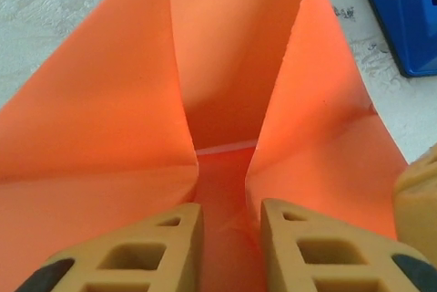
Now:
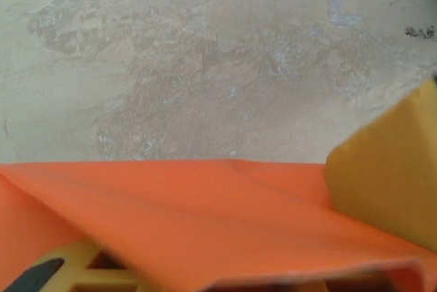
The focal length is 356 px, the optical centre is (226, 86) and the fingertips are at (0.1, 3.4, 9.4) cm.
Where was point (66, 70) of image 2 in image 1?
out of view
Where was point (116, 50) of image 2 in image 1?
[40, 9]
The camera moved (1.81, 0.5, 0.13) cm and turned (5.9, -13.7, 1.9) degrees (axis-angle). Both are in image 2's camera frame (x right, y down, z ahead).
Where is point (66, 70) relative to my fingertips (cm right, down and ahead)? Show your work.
Match in image 1: out of view, so can't triangulate
Estimated depth ≈ 29.6 cm
Right of the camera ≈ -13.5 cm
Down from the camera ≈ -1.3 cm
Offset = (right, down, depth) - fingertips = (-13.5, -1.3, 29.6) - (0.1, 3.4, 9.4) = (-13.6, -4.7, 20.2) cm
Between the fingers? no
